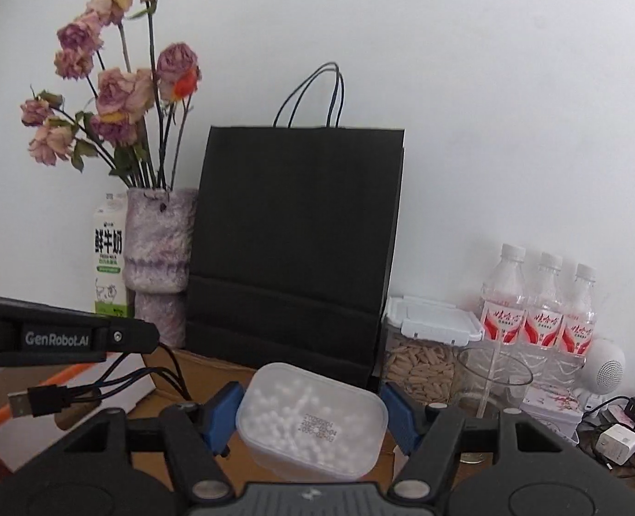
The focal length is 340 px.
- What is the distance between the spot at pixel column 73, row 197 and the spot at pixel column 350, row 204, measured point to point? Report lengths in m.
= 0.661
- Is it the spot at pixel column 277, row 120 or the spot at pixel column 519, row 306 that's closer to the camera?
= spot at pixel column 519, row 306
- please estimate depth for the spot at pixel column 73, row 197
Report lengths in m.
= 0.639
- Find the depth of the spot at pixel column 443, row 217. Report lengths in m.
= 0.448
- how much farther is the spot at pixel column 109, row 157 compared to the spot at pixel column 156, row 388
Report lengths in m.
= 0.088
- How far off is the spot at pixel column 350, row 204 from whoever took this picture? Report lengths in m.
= 0.366
